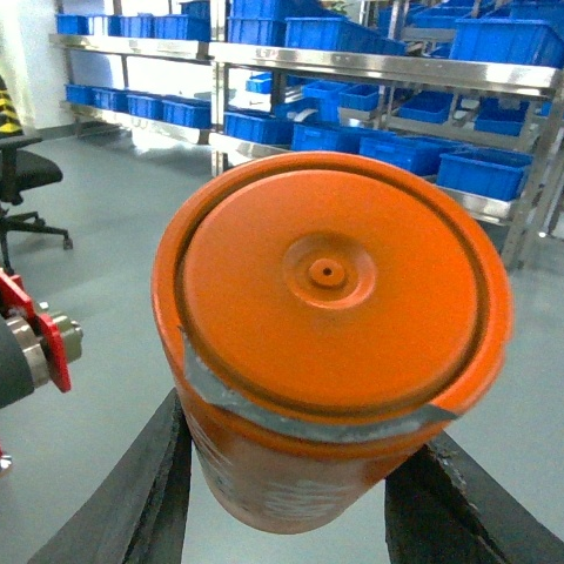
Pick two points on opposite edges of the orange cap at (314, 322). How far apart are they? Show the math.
Physical size ≈ 4.5 cm
Endpoints: (203, 185), (418, 449)
Size in the image = sqrt((418 - 203)^2 + (449 - 185)^2) = 340 px
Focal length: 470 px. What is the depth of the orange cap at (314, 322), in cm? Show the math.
Distance from the camera = focal length * physical size / size in the image = 470 * 4.5 / 340 = 6.2 cm
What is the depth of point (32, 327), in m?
0.531
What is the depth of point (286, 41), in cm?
253.7
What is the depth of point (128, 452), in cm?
7.7
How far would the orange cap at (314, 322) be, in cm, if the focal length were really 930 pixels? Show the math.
Distance from the camera = focal length * physical size / size in the image = 930 * 4.5 / 340 = 12.3 cm
